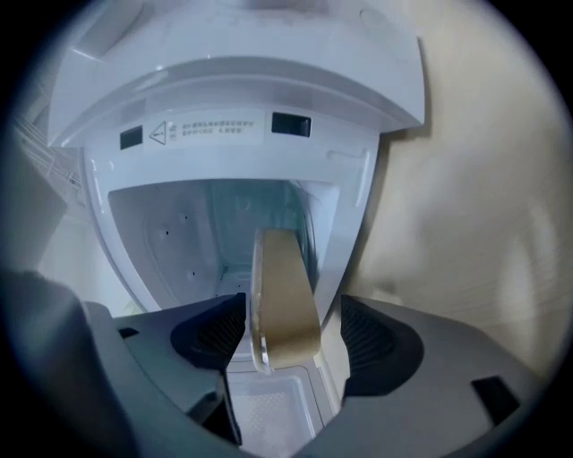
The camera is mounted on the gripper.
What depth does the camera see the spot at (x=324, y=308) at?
The camera sees the spot at (x=324, y=308) at a depth of 15.8 centimetres.
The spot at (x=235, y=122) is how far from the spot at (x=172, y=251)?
Measured point to point, the spot at (x=172, y=251) and the spot at (x=235, y=122) are 22.4 centimetres apart.
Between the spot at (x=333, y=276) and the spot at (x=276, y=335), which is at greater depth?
Of the spot at (x=333, y=276) and the spot at (x=276, y=335), the one with the larger depth is the spot at (x=333, y=276).
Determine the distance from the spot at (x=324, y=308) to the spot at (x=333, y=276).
A string stretched from the spot at (x=324, y=308) to the spot at (x=333, y=276) would measure 5.7 centimetres.
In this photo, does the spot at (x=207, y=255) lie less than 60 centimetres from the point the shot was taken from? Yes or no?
yes
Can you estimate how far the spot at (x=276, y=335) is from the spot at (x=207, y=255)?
The distance separating the spot at (x=207, y=255) and the spot at (x=276, y=335) is roughly 31.7 centimetres.
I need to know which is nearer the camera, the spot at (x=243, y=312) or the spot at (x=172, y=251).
Of the spot at (x=172, y=251) and the spot at (x=243, y=312), the one nearer the lens is the spot at (x=243, y=312).
